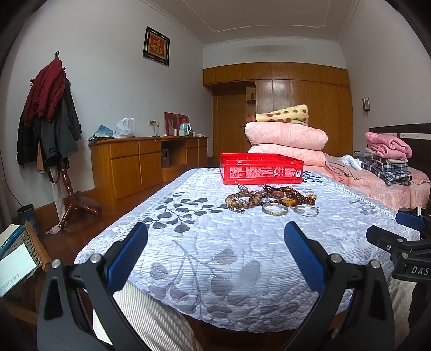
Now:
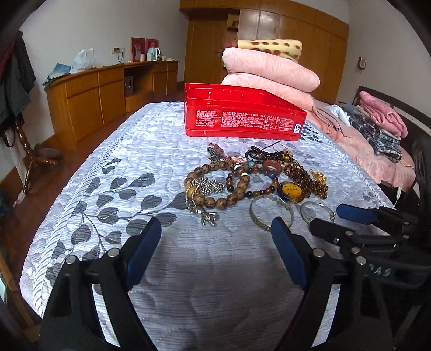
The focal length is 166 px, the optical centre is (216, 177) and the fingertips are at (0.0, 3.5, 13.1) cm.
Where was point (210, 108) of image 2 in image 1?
[238, 165]
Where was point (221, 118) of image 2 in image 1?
[245, 172]
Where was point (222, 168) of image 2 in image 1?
[246, 195]
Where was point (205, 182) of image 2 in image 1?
[237, 199]
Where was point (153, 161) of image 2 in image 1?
[205, 193]
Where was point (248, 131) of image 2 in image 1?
[264, 180]
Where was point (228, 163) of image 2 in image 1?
[250, 193]
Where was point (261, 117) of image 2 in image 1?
[271, 169]
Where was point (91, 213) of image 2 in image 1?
[171, 208]
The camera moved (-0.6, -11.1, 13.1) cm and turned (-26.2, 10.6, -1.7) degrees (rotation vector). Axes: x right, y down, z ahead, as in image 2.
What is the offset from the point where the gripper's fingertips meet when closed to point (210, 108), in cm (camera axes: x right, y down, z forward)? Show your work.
Match in image 1: (238, 165)
Lens distortion: too large to triangulate
Depth by eye ≈ 25.4 cm
Right of the camera ≈ -1.0 cm
Down from the camera ≈ -11.3 cm
Offset = (right, down, depth) - fingertips = (-1.0, -11.3, 25.4) - (0.0, 3.5, 13.1) = (-1.0, -14.8, 12.3) cm
If I closed now, would that point be between the fingertips? no
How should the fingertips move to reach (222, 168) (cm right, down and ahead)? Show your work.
Match in image 1: (246, 195)
Lens distortion: small
With the camera's turn undone = (246, 195) rotated by (26.2, -10.6, 1.7) degrees = (216, 117)
Parallax in y = 117 - 168 = -51 px
Pixels from centre = 117 - 177 = -60 px
Depth = (focal length × move down - pixels from centre × move ahead) / parallax = (166 × (-11.1) - (-60) × 13.1) / (-51) = (-1842.6 - (-786)) / (-51) = -1056.6 / (-51) = 20.7 cm
Right of the camera = (x - centre x) × depth / focal length = (222 - 216) × 20.7 / 166 = 0.7 cm
Down from the camera = (y - centre y) × depth / focal length = (168 - 177) × 20.7 / 166 = -1.1 cm
Offset = (right, down, depth) - fingertips = (0.7, -1.1, 20.7) - (0.0, 3.5, 13.1) = (0.7, -4.6, 7.6) cm
If I closed now, would that point be between the fingertips? no
